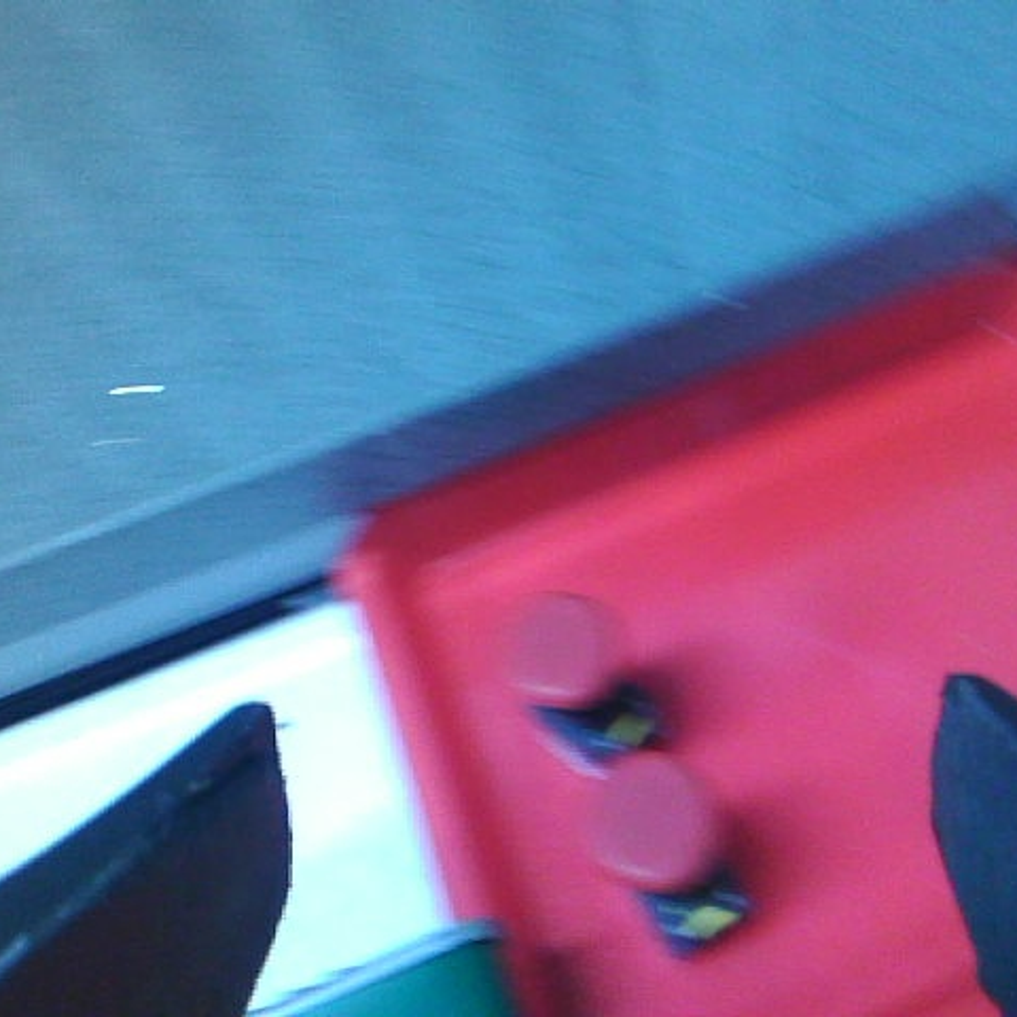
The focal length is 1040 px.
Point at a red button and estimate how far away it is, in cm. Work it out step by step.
Pixel: (657, 825)
Endpoints: (656, 753), (656, 890)
Span in pixels = 890 - 753 = 137 px
True span ~ 3.6 cm
Distance from the camera = focal length * true span / span in pixels = 1040 * 3.6 / 137 = 27.3 cm
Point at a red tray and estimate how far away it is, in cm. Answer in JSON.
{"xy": [969, 477], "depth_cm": 41.9}
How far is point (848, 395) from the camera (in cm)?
44.6
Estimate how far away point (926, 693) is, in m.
0.371
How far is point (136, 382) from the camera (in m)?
0.394
